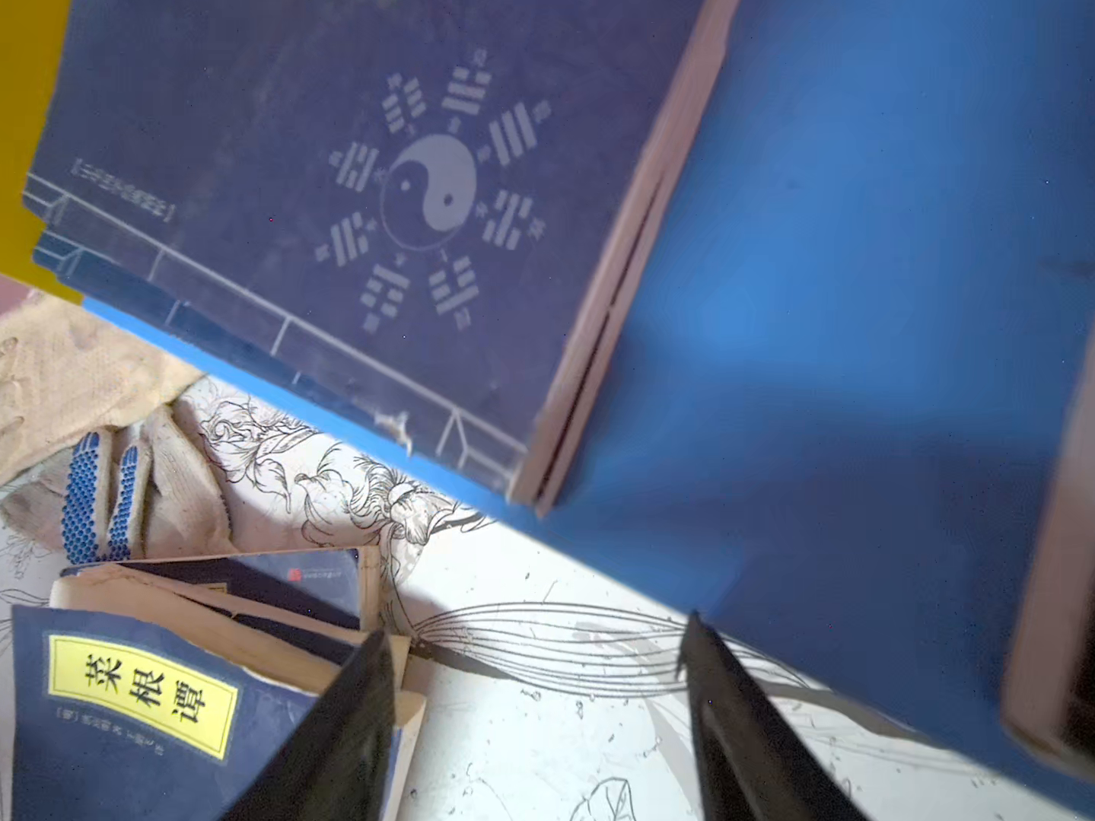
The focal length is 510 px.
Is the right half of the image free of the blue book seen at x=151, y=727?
yes
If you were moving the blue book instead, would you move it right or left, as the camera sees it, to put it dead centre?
right
